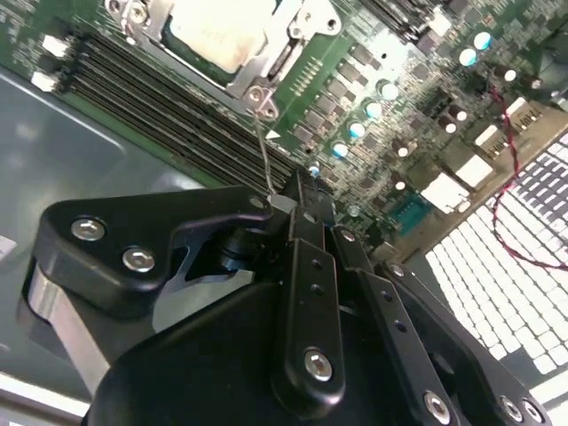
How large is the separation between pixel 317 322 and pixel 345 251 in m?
0.045

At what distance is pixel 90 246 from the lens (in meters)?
0.067

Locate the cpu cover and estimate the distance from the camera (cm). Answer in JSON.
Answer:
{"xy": [240, 79], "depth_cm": 18.6}

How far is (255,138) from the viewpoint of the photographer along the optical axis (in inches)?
8.22

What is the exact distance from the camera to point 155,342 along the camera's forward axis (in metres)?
0.060

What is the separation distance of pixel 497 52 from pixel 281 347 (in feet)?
0.643

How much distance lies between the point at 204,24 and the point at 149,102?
5.5cm

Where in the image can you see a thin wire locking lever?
(264, 146)

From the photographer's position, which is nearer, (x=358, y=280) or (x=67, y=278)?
(x=67, y=278)

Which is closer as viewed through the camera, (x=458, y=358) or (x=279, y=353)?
(x=279, y=353)

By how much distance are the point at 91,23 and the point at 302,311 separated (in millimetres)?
188

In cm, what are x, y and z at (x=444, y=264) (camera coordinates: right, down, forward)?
(8.8, 2.9, 19.0)

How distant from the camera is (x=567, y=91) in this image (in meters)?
0.168

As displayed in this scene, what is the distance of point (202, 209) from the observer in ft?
0.310

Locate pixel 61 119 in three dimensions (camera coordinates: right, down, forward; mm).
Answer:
(-122, -51, 192)

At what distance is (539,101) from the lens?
184 millimetres

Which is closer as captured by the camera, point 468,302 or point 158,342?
point 158,342

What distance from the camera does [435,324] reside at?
0.322 feet

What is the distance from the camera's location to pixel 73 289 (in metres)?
0.067
